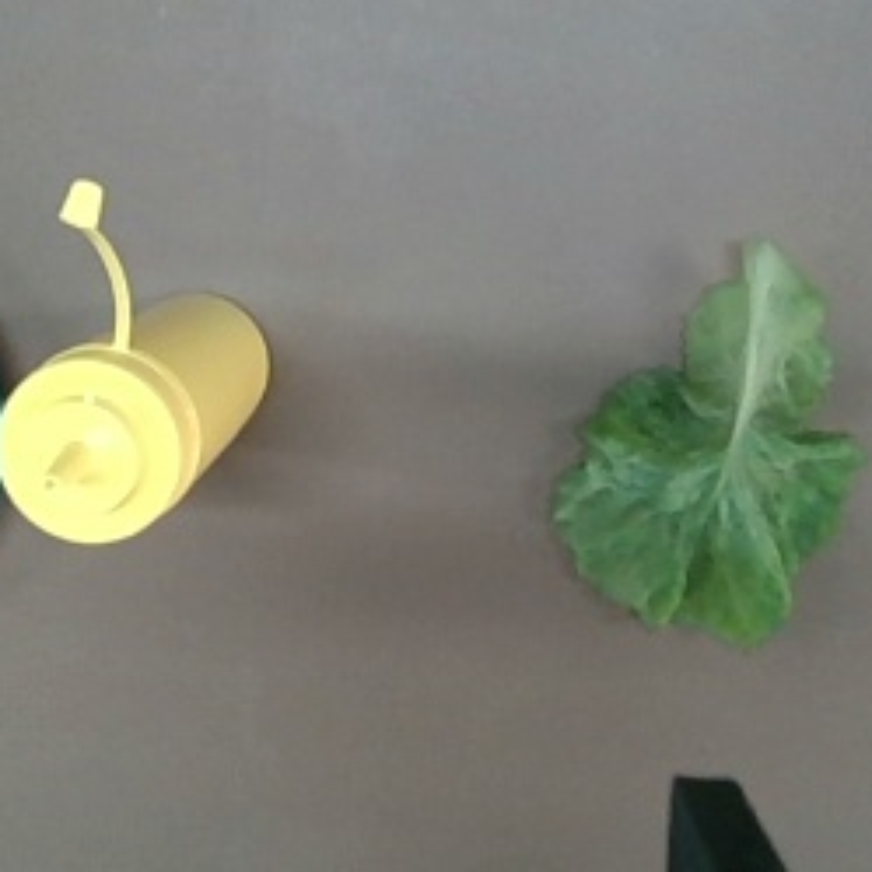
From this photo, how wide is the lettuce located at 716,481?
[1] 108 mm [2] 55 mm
1
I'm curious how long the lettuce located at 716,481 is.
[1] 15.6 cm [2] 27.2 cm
1
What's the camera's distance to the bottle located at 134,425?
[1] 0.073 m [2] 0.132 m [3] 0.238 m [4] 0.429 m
4
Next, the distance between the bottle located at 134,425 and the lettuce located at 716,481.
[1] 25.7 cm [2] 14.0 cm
1
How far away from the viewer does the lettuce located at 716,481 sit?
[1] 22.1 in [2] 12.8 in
1
